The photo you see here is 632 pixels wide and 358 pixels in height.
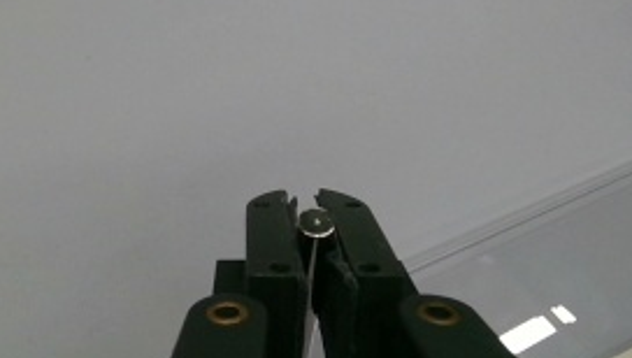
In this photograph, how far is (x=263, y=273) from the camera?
77 millimetres

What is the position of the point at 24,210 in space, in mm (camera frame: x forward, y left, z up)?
(158, 98, -10)

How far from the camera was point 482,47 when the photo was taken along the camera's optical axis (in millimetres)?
241

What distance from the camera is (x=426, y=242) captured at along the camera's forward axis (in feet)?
0.539

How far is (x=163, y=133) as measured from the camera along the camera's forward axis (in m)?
0.188

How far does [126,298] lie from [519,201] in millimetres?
133

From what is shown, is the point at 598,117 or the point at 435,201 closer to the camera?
the point at 435,201

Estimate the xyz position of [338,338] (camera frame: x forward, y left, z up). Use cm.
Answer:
(8.4, -0.4, -2.7)

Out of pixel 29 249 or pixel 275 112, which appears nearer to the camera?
pixel 29 249

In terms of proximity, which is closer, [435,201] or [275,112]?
[435,201]

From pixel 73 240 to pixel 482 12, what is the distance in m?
0.216

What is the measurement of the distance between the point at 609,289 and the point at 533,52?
121 mm

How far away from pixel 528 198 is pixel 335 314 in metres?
0.119

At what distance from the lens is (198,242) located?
0.156 m

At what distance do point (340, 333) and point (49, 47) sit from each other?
0.667 feet

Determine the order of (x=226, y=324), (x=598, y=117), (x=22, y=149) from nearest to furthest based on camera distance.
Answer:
(x=226, y=324) → (x=22, y=149) → (x=598, y=117)

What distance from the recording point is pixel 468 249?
0.538 ft

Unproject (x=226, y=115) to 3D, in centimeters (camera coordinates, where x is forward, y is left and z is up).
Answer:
(19.7, 3.6, 2.5)

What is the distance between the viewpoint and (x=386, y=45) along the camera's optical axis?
23.7cm

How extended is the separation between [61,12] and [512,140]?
0.212 m

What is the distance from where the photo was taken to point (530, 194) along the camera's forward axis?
0.600 feet

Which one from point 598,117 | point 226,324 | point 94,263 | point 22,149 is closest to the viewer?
point 226,324

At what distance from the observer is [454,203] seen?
0.177 metres
